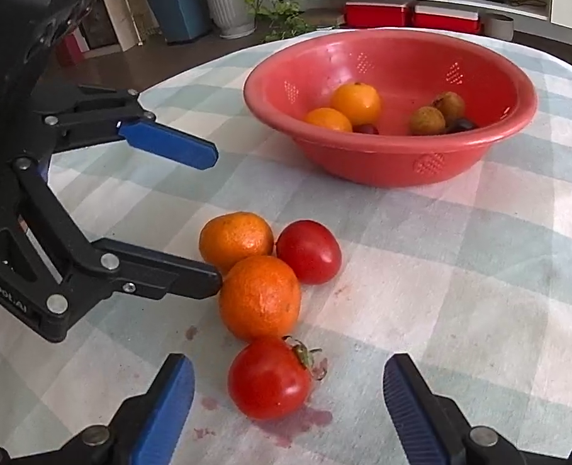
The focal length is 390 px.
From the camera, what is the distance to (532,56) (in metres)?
0.376

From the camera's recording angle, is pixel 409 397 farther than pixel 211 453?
No

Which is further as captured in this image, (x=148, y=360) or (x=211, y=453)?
(x=148, y=360)

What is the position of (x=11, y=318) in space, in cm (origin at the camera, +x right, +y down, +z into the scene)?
(-19.0, 5.5, 21.2)

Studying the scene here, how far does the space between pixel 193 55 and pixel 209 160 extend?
7.208ft

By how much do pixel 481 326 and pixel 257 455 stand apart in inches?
4.51

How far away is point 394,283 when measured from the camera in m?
0.185

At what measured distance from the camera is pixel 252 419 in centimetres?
14.8

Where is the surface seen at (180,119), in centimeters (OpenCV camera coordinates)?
(-10.0, -10.9, 35.0)

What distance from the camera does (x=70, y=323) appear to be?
109 millimetres

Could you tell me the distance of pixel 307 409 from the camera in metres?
0.147

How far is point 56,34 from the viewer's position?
0.103 meters

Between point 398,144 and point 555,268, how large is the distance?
110 millimetres

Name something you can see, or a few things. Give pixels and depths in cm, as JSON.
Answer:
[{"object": "red colander bowl", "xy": [384, 168], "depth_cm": 20.7}]

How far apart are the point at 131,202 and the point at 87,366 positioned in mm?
134

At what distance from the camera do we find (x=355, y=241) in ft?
0.683

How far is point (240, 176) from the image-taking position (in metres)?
0.270
